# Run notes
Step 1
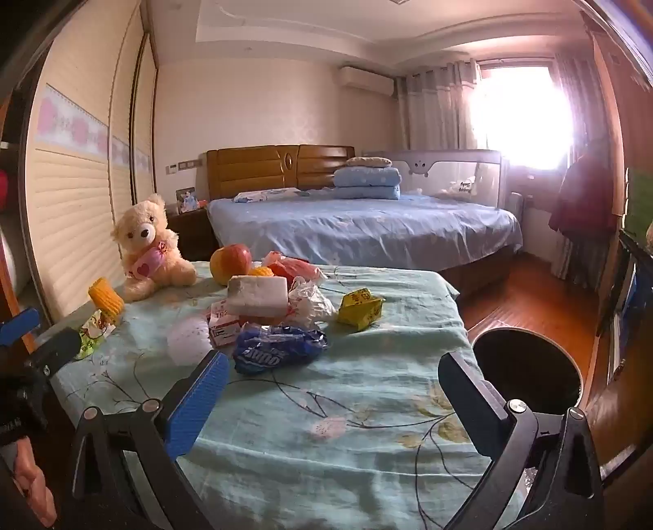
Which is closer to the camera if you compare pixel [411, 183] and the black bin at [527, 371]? Should be the black bin at [527, 371].
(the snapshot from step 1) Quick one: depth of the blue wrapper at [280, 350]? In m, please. Around 0.255 m.
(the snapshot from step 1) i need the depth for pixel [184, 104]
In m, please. The camera is 1.769 m from pixel [184, 104].
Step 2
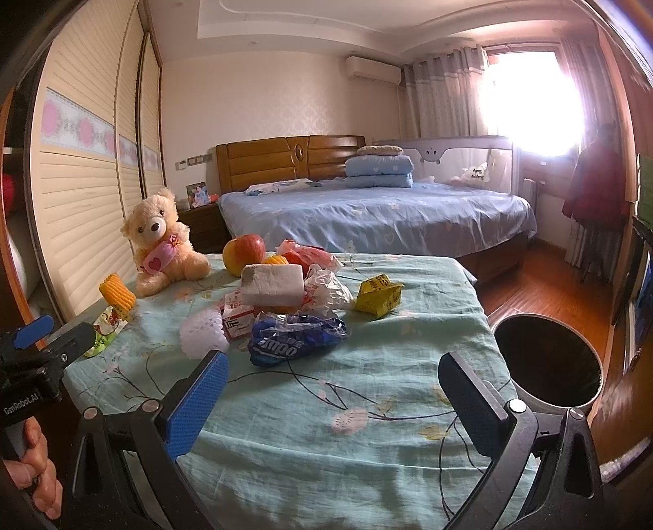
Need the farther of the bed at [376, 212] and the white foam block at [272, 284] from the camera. The bed.
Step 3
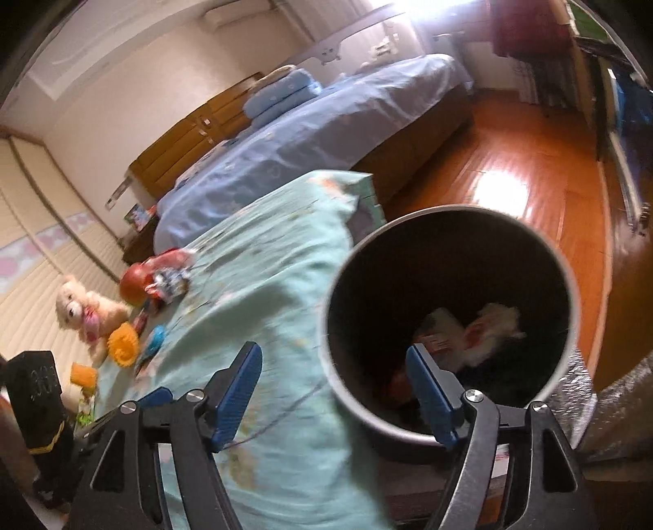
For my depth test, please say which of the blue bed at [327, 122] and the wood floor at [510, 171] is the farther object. It would be the wood floor.
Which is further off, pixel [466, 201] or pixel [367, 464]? It would be pixel [466, 201].
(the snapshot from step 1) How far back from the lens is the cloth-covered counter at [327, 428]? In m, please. The camera is 0.196 m from the cloth-covered counter at [327, 428].
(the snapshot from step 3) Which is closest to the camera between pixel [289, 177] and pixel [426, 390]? pixel [426, 390]
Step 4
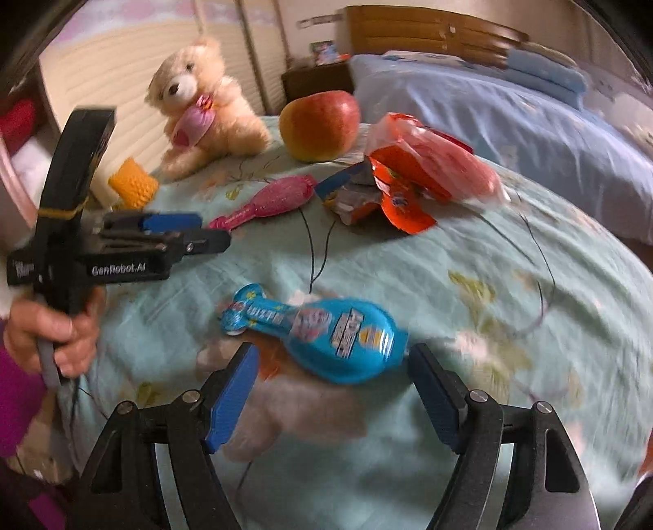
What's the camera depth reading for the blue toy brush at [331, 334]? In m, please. 0.116 m from the camera.
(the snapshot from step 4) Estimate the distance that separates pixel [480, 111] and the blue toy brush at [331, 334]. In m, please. I'd say 0.410 m.
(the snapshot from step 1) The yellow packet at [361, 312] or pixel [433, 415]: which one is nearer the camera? Pixel [433, 415] is in front.
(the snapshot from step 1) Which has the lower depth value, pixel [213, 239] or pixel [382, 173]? The nearer one is pixel [382, 173].
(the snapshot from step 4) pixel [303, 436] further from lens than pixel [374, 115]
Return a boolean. false
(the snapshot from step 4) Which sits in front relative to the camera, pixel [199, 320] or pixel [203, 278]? Pixel [199, 320], by the look of it.
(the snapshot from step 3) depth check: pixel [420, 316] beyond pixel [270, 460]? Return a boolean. true
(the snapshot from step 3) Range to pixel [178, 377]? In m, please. Roughly 0.217 m from the viewpoint.
